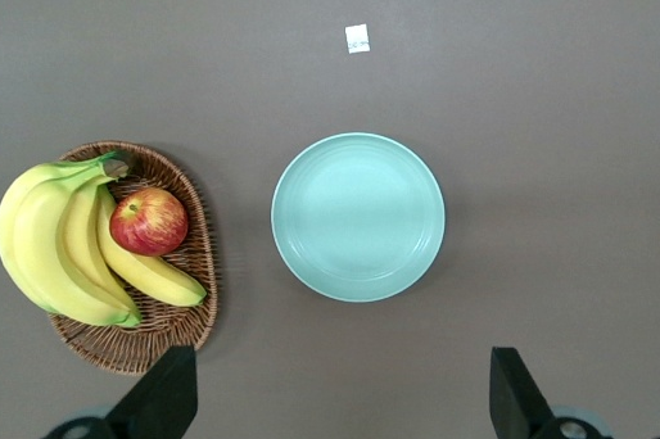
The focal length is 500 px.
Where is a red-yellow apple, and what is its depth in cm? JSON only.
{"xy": [148, 222], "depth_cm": 52.1}
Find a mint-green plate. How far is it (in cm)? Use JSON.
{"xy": [358, 217], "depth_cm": 58.8}
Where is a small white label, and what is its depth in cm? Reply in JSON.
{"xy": [356, 40], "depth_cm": 56.4}
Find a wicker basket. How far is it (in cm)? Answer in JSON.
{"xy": [203, 247], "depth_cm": 57.9}
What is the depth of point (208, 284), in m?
0.583
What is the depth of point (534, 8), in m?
0.556
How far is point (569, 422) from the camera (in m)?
0.106
